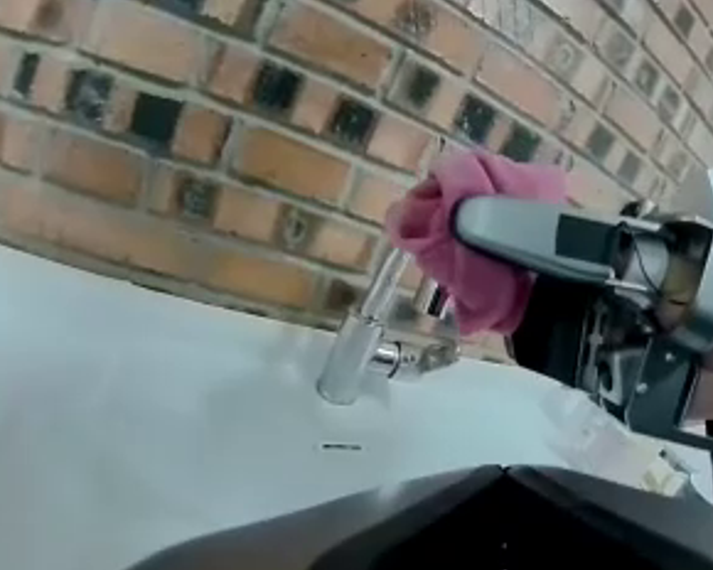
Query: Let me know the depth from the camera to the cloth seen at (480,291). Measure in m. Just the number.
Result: 0.176
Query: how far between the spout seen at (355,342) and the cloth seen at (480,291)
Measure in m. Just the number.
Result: 0.215
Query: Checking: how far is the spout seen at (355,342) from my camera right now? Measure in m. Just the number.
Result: 0.375
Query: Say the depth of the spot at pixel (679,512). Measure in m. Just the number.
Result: 0.052
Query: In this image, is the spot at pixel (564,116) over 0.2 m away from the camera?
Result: Yes
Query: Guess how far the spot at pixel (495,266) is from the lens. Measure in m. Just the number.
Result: 0.173
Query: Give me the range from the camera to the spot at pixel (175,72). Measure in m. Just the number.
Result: 0.324
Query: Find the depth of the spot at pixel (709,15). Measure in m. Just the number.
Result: 0.305
